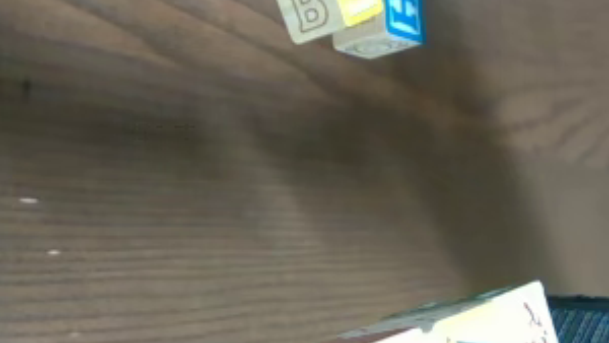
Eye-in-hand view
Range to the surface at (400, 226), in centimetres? 33.9 cm
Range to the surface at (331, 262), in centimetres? 29.6 cm
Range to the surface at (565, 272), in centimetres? 49.4 cm
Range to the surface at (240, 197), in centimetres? 25.8 cm
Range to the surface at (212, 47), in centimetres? 25.6 cm
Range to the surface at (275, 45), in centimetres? 28.3 cm
